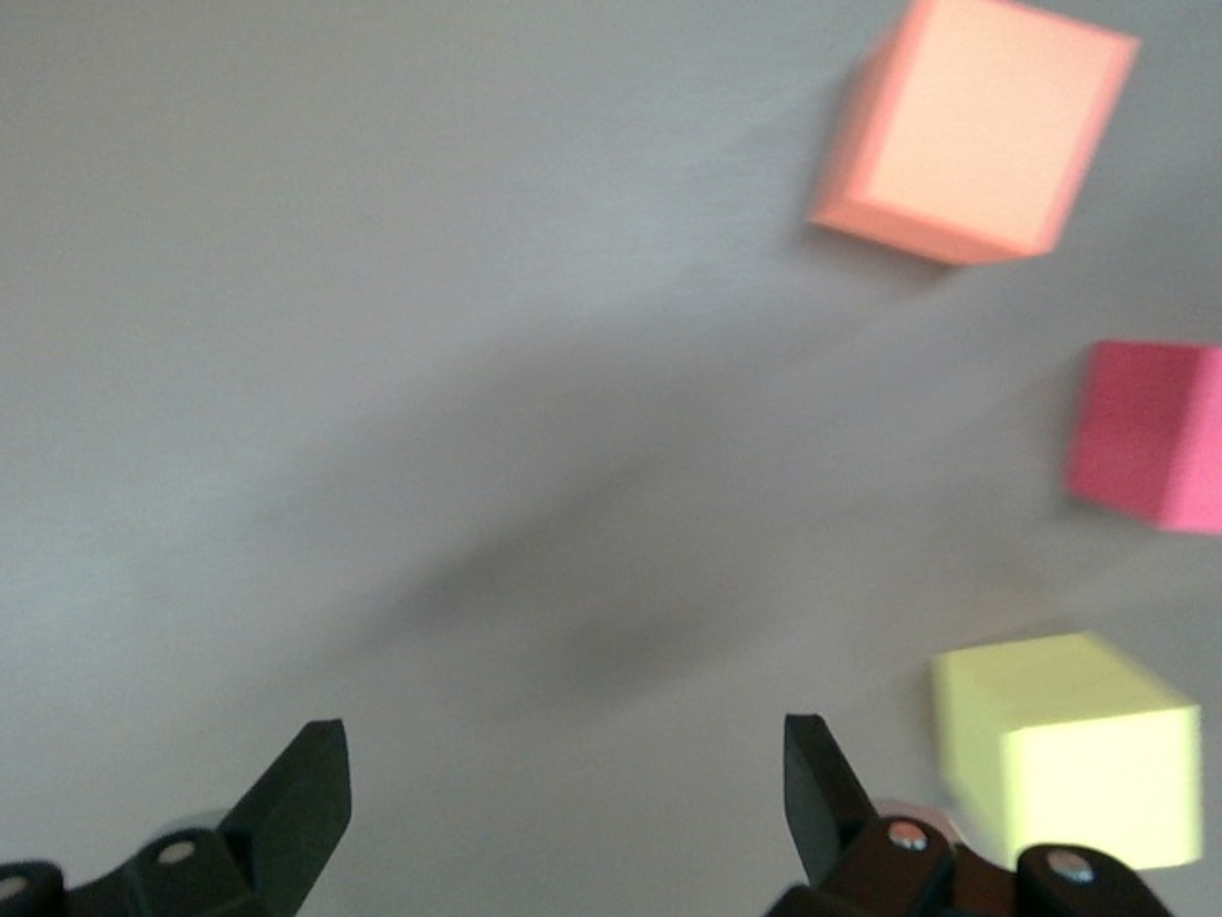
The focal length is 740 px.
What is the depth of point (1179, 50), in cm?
26.5
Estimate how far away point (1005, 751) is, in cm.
26.3
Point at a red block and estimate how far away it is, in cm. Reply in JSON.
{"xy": [1148, 436], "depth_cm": 25.0}
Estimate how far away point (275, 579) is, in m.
0.31
